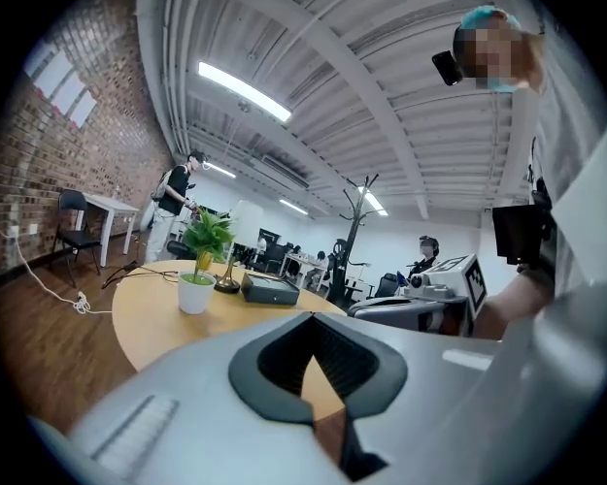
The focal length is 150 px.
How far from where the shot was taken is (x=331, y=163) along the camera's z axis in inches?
118.30

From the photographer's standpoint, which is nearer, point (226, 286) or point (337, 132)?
point (226, 286)

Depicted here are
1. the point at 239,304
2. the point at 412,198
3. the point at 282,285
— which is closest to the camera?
the point at 239,304

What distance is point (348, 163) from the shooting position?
2798 millimetres

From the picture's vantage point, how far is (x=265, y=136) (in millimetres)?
2302

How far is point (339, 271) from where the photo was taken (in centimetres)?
109.0

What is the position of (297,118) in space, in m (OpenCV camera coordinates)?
(-0.116, -2.073, 2.027)

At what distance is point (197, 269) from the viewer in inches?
14.49

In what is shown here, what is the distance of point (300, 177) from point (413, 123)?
281.8 cm

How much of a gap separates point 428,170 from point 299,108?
8.033 ft

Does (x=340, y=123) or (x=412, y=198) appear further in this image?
(x=412, y=198)

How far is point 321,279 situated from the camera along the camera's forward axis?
4299 mm

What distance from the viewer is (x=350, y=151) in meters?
2.448

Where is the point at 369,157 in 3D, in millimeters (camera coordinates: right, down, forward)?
(1239, -1615, 2400)

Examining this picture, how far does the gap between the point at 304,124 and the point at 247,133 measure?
4.702ft

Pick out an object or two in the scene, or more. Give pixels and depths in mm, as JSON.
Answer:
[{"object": "plant", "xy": [202, 241], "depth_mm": 329}]

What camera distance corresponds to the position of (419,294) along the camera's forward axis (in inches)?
6.16

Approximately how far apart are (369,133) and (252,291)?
8.598ft
